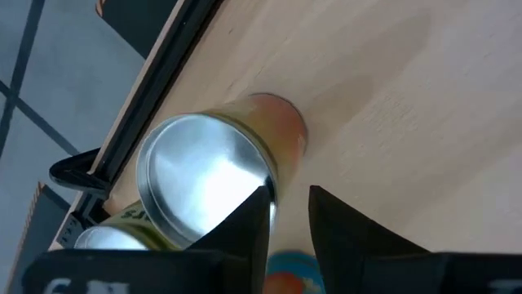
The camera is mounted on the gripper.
Q: The orange-labelled can at (208, 175), left of the hand or right of it?
A: left
B: right
A: A
Q: How far must you still advance to be level with the orange-labelled can at (208, 175)? Measure in cm.
A: 1.3 centimeters
